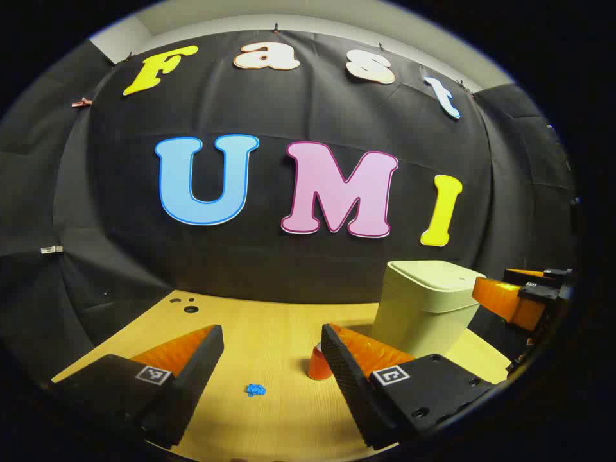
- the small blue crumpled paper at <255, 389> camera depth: 28.8 centimeters
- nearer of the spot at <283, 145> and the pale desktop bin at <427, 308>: the pale desktop bin at <427, 308>
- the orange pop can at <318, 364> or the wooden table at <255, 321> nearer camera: the orange pop can
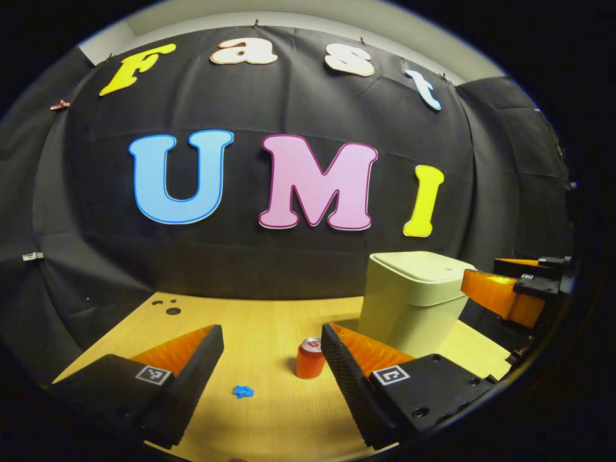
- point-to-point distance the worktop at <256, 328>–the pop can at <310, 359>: 25.8 centimeters
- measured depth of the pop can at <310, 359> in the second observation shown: 33.1 centimeters
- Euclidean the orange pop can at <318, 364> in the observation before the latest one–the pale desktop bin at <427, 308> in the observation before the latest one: 24.9 centimeters
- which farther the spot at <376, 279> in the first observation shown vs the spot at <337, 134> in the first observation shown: the spot at <376, 279> in the first observation shown
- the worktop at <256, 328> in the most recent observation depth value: 52.9 centimeters
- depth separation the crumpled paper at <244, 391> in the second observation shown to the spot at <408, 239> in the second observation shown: 38.1 centimeters
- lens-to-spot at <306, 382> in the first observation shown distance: 34.1 centimeters
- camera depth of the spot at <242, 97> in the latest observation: 50.5 centimeters
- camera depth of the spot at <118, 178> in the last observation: 42.7 centimeters
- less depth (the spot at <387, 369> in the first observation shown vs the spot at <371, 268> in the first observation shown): the spot at <387, 369> in the first observation shown
